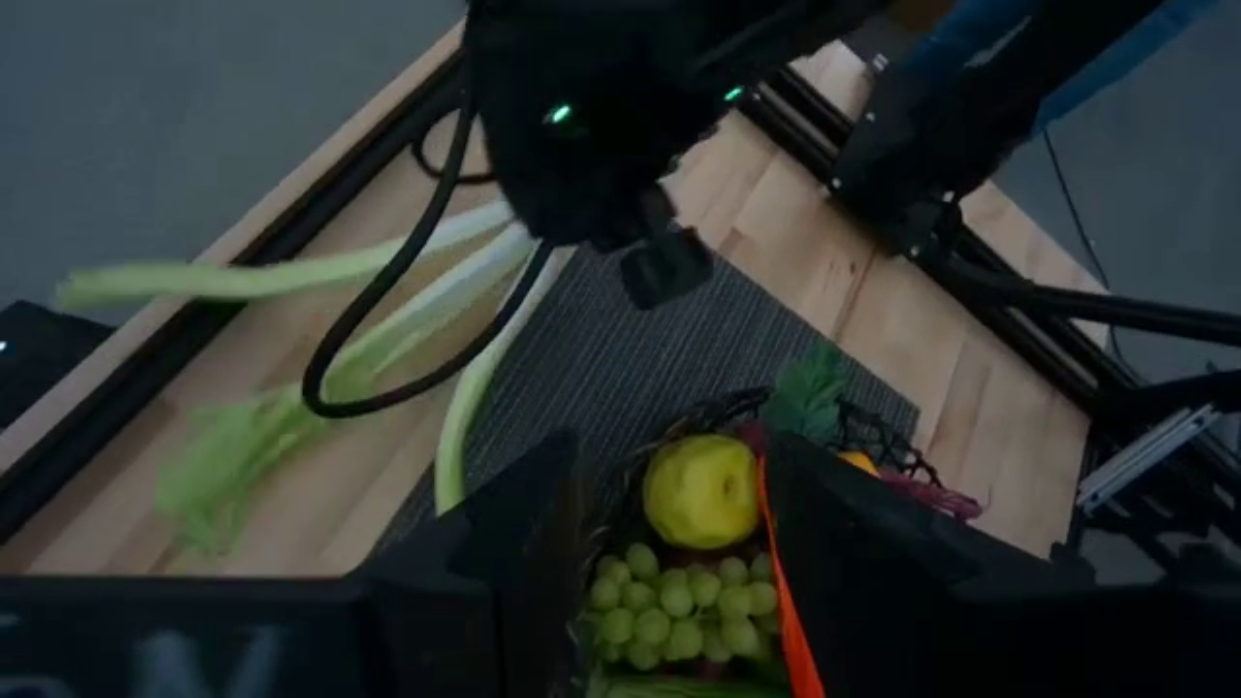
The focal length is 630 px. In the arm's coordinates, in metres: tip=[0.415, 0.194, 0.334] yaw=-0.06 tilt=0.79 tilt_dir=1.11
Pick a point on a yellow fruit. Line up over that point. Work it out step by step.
Yellow fruit: at (700, 485)
Where the gripper would land: (450, 558)
Offset right in the image ≈ 0.123 m
Offset up in the image ≈ 0.036 m
Image right, in the arm's axes = (cos(yaw), sin(yaw)) = (cos(-0.06), sin(-0.06)) = (0.998, -0.060)
Image up, in the arm's axes = (-sin(yaw), cos(yaw)) = (0.060, 0.998)
Move = offset right × image right + offset up × image up = 0.123 × (0.998, -0.060) + 0.036 × (0.060, 0.998) = (0.125, 0.029) m
Target = tip + move = (0.415, 0.194) + (0.125, 0.029) = (0.540, 0.223) m
Length of the move = √(0.125² + 0.029²) = 0.128 m
Lined up to begin with (within 0.02 m)? 0.128 ≥ 0.02, so no
